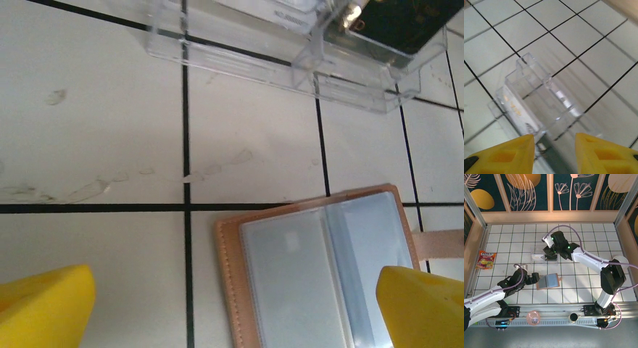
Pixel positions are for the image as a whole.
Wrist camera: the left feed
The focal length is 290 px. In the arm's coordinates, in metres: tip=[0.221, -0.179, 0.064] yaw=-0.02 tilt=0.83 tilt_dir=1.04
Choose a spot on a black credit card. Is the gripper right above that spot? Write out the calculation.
Black credit card: pixel (395, 22)
Where the gripper would land: (180, 267)
Offset right in the image: about 0.119 m
Offset up in the image: about 0.151 m
Image right, in the arm's axes = (cos(yaw), sin(yaw)) = (cos(-0.02), sin(-0.02)) = (1.000, -0.020)
Image up, in the arm's axes = (-sin(yaw), cos(yaw)) = (0.020, 1.000)
Move = offset right * image right + offset up * image up = 0.119 * (1.000, -0.020) + 0.151 * (0.020, 1.000) = (0.122, 0.149) m
Goal = tip + move = (0.221, -0.179) + (0.122, 0.149) = (0.343, -0.030) m
Distance to move = sqrt(0.122^2 + 0.149^2) = 0.193 m
Lined up (within 0.02 m)? 0.193 >= 0.02, so no
